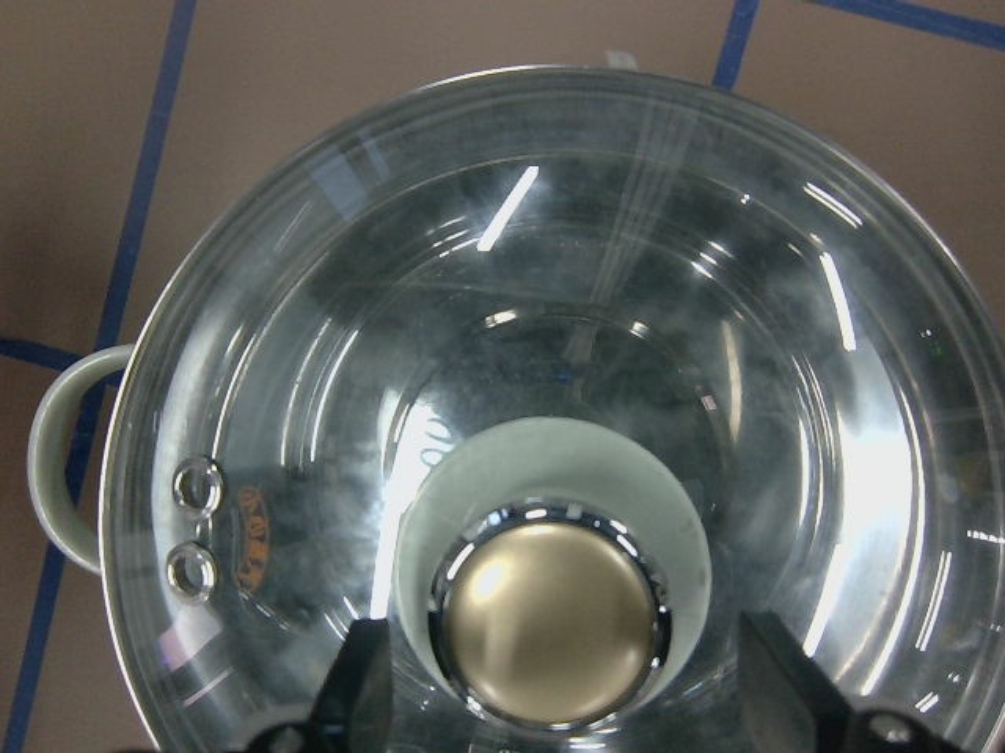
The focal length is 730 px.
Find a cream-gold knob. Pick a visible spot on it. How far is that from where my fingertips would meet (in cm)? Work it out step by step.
Where the fingertips would meet: pixel (561, 644), depth ≈ 16.0 cm
Cream-gold knob: pixel (550, 607), depth ≈ 13.2 cm
Forward = object depth - fingertip depth = 13.2 - 16.0 = -2.8 cm
Right of the fingertips ≈ -0.4 cm
Down from the fingertips ≈ -1.7 cm
Distance = √(forward² + right² + down²) = √((-2.8)² + (-0.4)² + (-1.7)²) = 3.3 cm
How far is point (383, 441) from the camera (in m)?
0.25
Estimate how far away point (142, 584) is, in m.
0.20
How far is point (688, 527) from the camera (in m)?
0.16
